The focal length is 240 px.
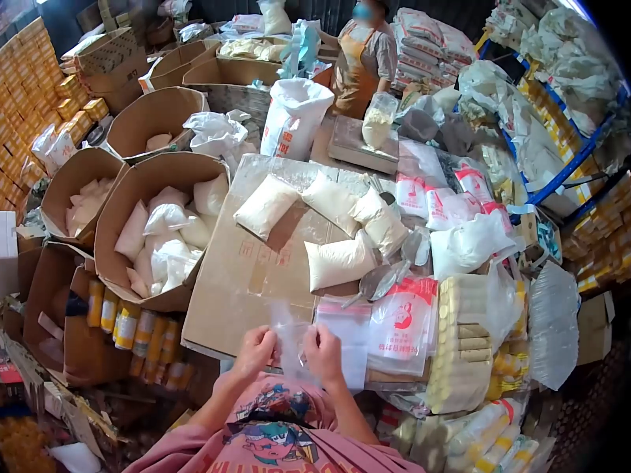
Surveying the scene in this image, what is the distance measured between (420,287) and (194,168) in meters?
1.542

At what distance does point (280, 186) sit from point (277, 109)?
41.8cm

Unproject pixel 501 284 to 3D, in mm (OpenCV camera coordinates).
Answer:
(815, 207, 811)

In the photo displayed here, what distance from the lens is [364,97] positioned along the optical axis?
142.8cm

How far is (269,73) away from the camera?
1.850 meters

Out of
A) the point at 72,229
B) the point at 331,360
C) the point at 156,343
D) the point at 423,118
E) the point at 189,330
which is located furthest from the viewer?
the point at 423,118

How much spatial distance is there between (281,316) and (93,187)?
1949 mm

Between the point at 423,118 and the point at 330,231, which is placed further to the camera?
the point at 423,118

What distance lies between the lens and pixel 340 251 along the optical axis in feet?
2.946

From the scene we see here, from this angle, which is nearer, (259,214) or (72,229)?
(259,214)

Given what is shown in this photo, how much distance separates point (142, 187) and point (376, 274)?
1.302 meters

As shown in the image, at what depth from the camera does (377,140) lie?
3.526ft

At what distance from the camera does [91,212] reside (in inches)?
49.29

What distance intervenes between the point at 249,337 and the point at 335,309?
480 mm

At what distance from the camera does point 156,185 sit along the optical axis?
121.9 cm

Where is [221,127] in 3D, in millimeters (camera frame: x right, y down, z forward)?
(-529, -634, 1232)

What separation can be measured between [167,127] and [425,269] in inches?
86.55

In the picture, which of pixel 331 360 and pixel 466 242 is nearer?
pixel 331 360

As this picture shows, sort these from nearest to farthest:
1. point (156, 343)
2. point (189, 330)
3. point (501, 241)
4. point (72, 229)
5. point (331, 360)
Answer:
point (331, 360)
point (189, 330)
point (501, 241)
point (156, 343)
point (72, 229)

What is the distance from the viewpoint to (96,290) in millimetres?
837

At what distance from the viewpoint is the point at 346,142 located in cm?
110.0

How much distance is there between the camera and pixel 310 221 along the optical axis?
3.297 feet

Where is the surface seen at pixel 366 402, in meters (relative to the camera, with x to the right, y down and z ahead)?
(0.313, 0.927, 1.114)
